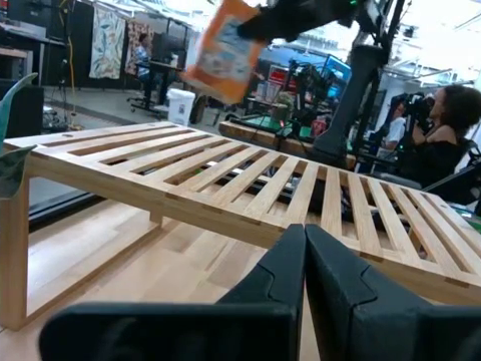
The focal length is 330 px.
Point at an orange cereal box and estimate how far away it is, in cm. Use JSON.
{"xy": [218, 74], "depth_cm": 39.8}
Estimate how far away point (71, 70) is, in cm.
380.2
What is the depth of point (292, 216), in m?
0.229
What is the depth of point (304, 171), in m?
0.363
